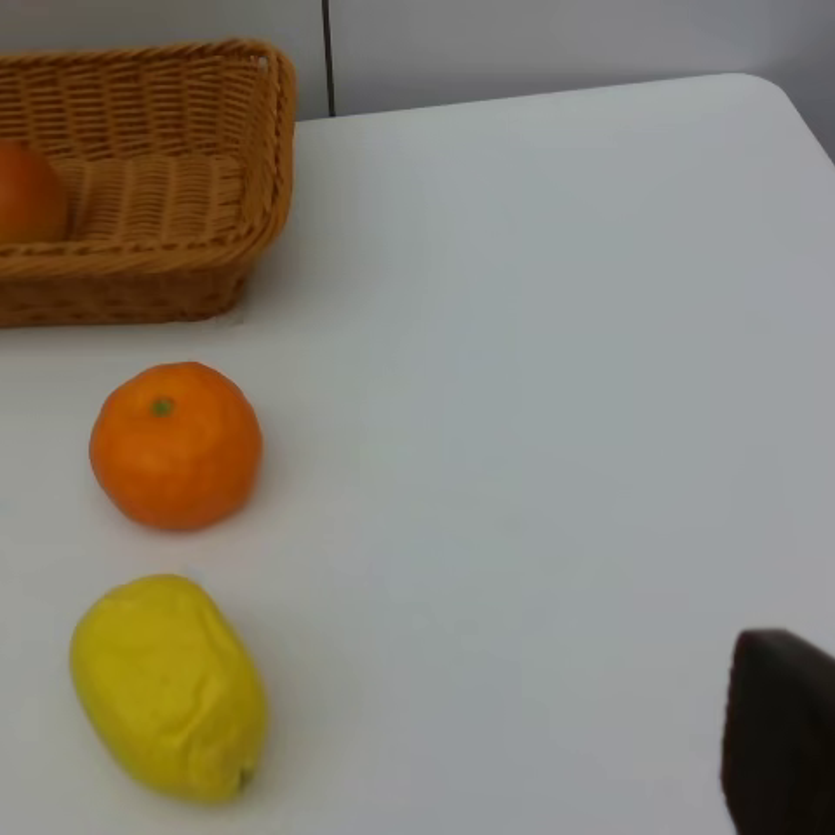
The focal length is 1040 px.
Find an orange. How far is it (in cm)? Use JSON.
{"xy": [174, 446], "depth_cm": 41.6}
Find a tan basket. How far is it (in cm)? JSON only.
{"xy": [267, 122], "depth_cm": 56.9}
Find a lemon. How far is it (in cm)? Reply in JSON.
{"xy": [169, 684], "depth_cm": 34.6}
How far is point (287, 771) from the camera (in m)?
0.38
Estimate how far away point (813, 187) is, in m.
0.58
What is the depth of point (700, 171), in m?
0.60
